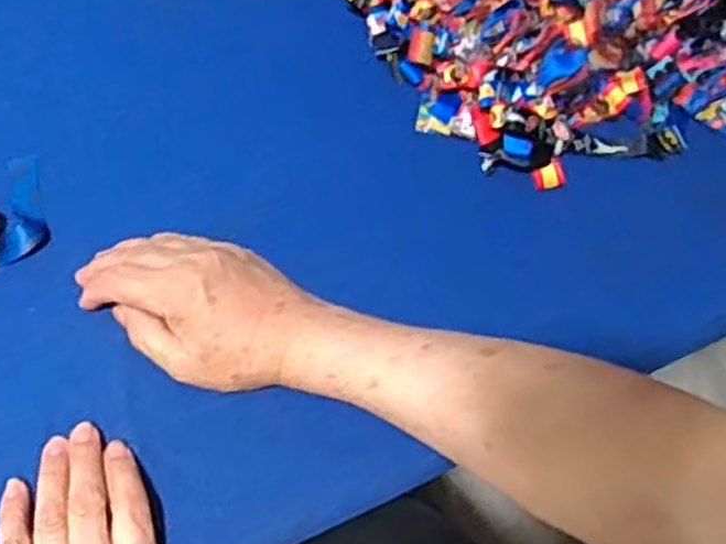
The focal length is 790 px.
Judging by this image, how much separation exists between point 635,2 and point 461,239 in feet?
0.855

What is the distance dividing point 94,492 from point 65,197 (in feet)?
0.772

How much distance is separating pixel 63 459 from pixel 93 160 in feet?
0.822

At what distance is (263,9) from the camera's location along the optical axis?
0.693 metres

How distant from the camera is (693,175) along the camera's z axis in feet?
2.021

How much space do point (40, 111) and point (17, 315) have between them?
0.648ft

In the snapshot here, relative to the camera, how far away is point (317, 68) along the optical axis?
65.9 cm

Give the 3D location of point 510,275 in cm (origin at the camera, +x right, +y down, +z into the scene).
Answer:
(10.7, 0.1, 58.7)

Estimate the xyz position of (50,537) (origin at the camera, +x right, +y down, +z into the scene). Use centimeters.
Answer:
(-16.8, 14.0, 43.6)

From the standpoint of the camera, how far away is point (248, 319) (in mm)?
473

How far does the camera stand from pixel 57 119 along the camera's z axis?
2.070 ft

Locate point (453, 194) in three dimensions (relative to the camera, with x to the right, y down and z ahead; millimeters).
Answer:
(68, -61, 601)

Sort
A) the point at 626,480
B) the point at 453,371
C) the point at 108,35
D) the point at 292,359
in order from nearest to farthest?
the point at 626,480
the point at 453,371
the point at 292,359
the point at 108,35

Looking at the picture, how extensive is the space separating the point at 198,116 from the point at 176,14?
0.122 m

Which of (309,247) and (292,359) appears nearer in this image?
(292,359)

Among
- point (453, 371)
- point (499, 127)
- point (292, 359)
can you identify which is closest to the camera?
point (453, 371)

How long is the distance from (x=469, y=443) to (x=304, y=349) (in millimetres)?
109

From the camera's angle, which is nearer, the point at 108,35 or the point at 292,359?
the point at 292,359

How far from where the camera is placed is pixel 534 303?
58.7 centimetres

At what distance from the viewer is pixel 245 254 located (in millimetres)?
511

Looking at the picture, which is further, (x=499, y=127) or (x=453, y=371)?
(x=499, y=127)

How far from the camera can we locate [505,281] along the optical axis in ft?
1.931

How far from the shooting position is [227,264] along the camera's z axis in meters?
0.490
